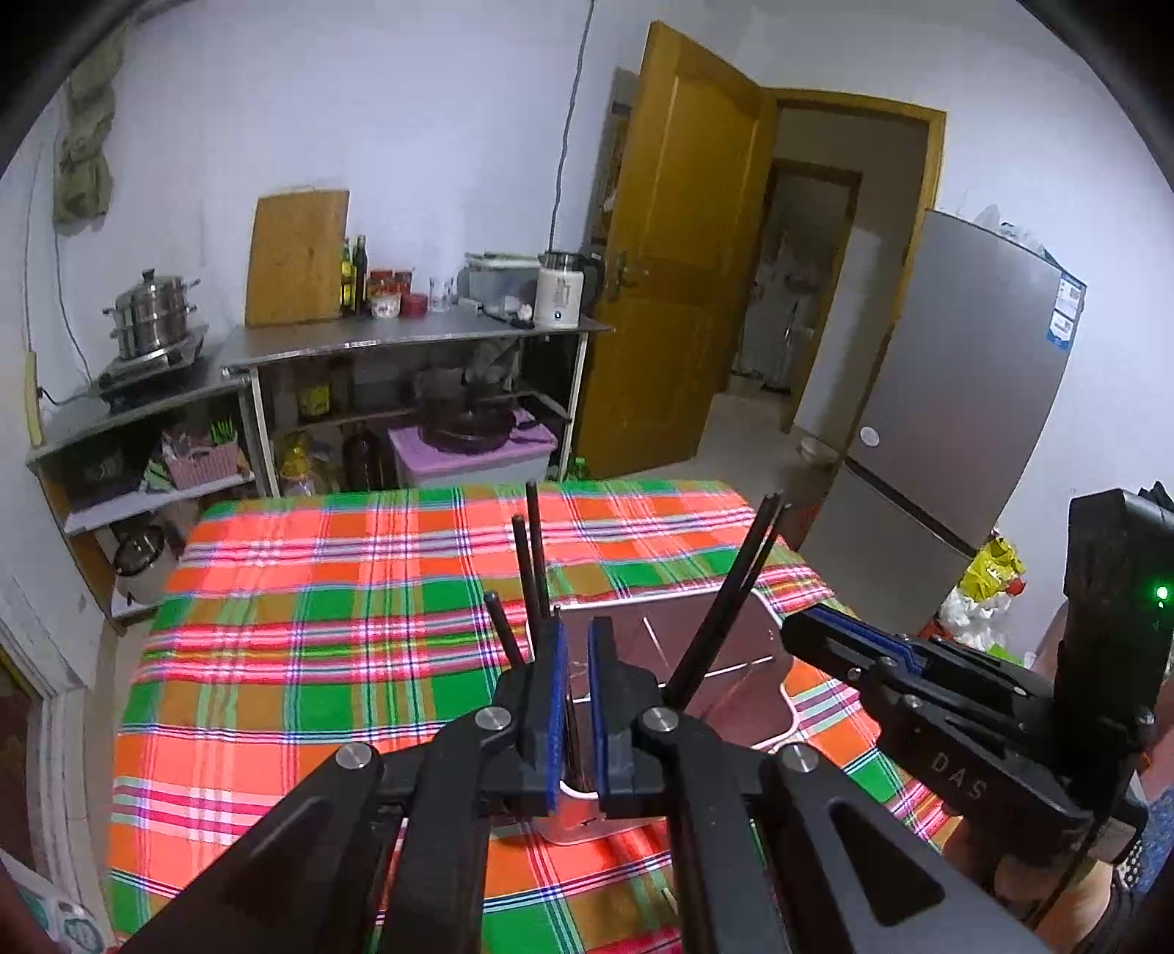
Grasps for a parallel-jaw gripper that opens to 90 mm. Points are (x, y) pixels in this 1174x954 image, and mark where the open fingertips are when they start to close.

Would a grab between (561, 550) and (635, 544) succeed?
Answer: No

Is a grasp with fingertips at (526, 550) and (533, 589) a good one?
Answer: No

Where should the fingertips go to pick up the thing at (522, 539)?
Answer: [[500, 568], [558, 570]]

